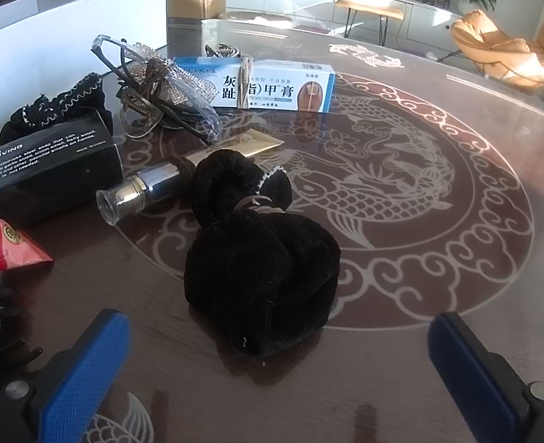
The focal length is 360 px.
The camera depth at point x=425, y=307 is 16.6 cm.
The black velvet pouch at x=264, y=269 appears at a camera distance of 13.5 cm.
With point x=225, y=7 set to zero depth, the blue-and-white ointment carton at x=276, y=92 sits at -237.7 cm.
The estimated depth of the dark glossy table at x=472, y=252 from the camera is 19.6 cm.
